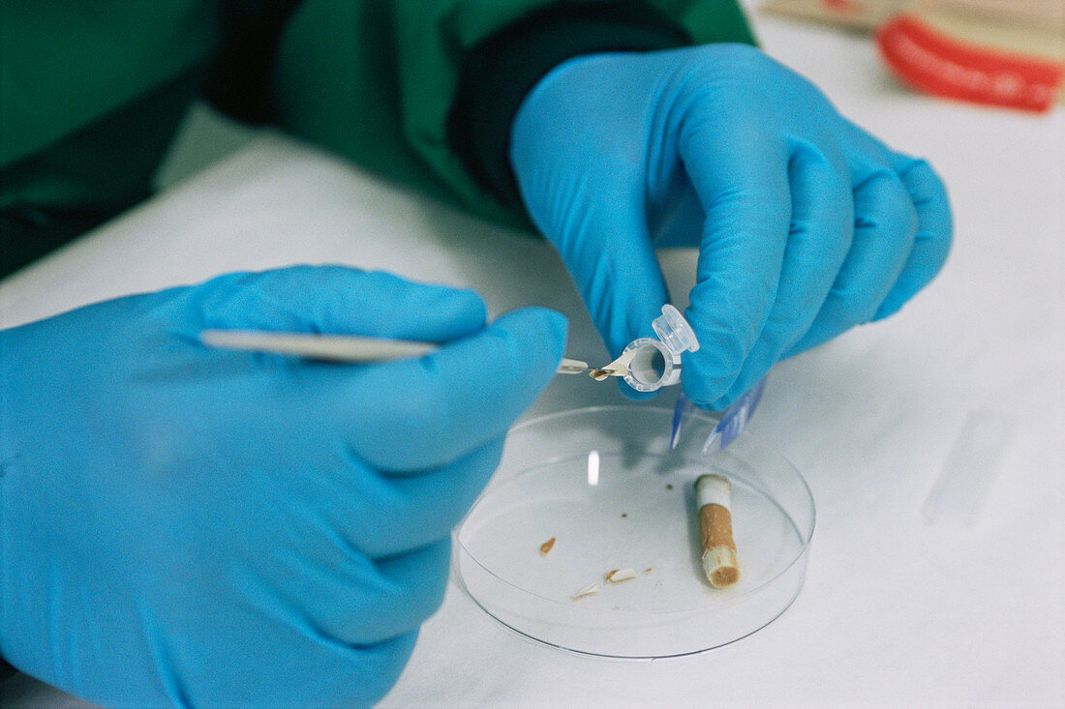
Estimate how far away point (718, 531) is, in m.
0.400
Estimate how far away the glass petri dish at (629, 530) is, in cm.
40.5
